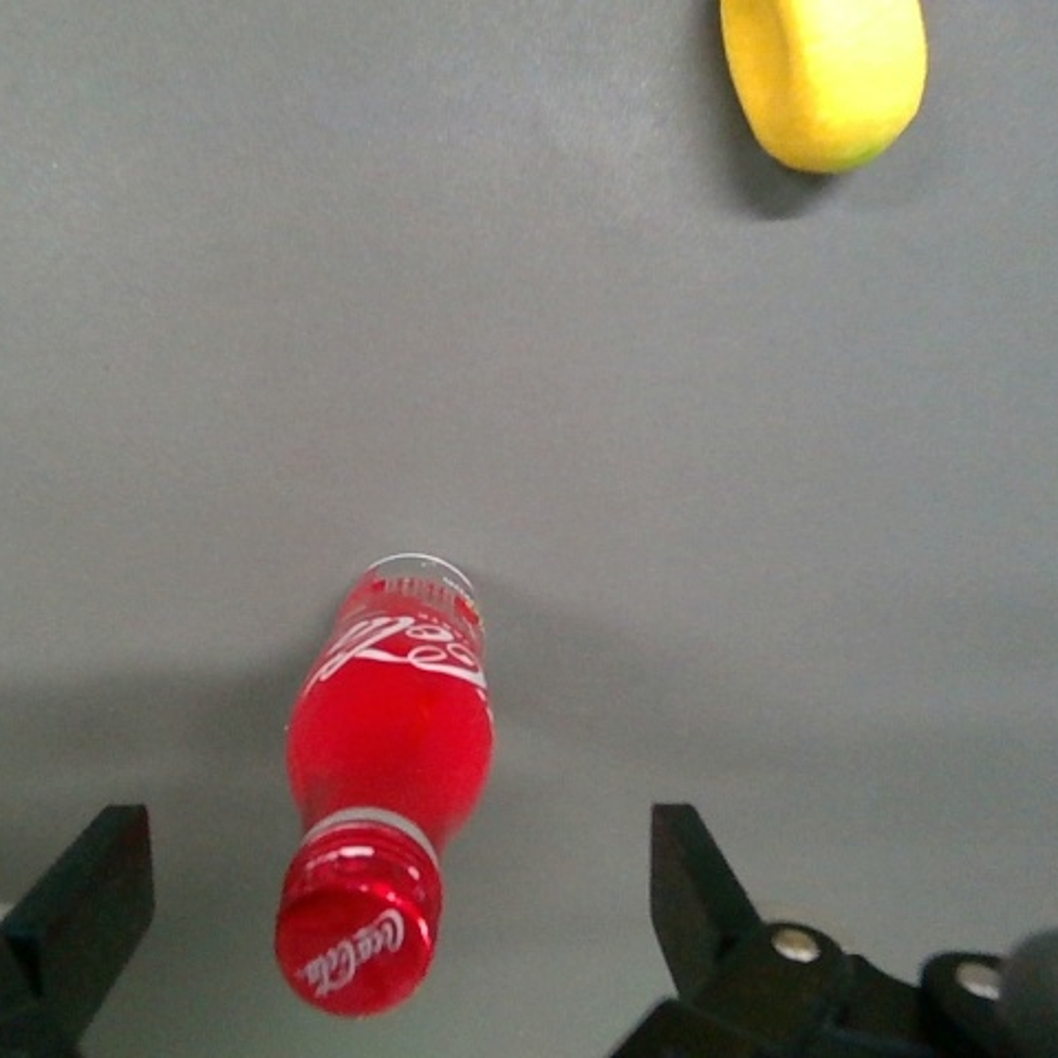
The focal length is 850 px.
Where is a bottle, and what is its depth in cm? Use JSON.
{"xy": [393, 721], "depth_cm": 18.7}
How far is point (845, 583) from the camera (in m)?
0.319
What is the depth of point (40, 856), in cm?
33.6
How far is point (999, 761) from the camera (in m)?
0.334
